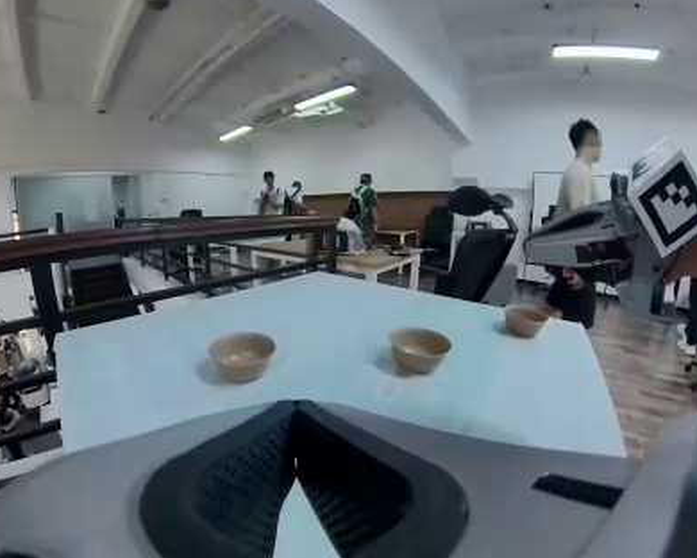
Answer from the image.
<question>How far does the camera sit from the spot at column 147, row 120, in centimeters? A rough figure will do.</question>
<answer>434 centimeters</answer>
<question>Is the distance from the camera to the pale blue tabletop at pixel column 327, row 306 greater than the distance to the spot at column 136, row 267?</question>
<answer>no</answer>
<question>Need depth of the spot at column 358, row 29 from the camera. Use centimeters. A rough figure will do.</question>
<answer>127 centimeters</answer>
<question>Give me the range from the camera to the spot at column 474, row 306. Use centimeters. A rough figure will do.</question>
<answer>83 centimeters</answer>
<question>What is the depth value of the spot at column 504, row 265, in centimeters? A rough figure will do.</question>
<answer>149 centimeters</answer>
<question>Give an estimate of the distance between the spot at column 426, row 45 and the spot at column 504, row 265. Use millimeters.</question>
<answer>2293 millimeters</answer>
